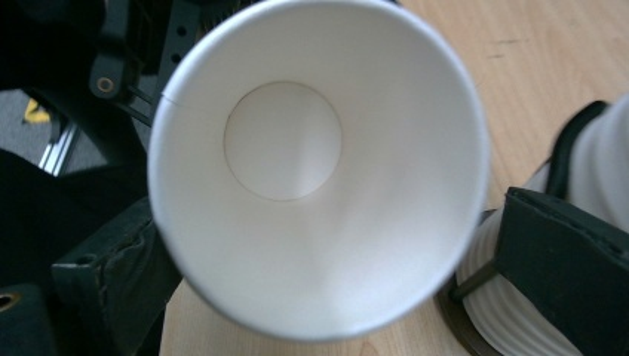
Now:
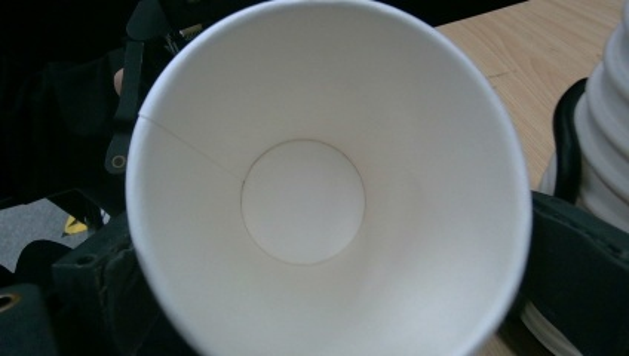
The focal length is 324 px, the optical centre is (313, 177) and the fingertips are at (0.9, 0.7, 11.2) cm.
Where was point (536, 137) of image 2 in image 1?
[526, 120]
